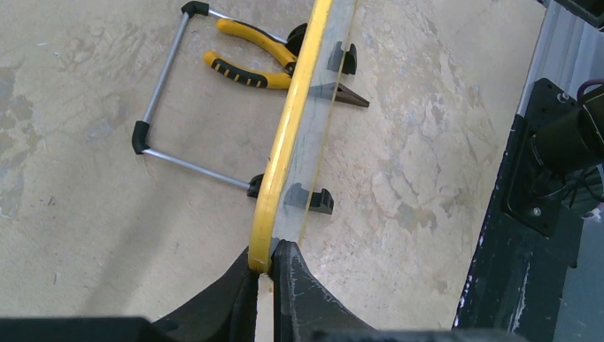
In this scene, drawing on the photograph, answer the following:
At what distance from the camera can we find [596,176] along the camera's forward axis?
44.2 centimetres

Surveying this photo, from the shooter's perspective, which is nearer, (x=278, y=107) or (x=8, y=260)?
(x=8, y=260)

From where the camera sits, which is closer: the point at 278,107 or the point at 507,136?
the point at 278,107

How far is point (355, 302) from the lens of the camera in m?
0.33

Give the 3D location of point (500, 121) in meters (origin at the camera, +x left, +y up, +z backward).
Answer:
(-0.235, 0.058, -0.456)

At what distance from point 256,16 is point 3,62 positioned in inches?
8.50

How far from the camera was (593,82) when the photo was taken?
522 millimetres

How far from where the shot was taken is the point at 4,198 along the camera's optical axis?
259mm

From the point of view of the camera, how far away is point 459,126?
16.94 inches

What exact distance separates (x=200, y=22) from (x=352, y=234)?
0.786 ft

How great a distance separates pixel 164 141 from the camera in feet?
1.02

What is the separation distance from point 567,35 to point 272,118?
46.5 centimetres

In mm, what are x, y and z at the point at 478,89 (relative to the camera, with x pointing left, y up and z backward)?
(-209, 95, -457)

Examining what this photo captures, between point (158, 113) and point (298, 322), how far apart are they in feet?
0.92

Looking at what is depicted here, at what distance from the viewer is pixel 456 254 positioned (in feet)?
1.25

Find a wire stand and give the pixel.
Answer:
(163, 77)

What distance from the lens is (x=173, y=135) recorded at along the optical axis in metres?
0.31

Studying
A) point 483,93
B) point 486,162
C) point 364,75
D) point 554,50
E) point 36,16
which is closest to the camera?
point 36,16
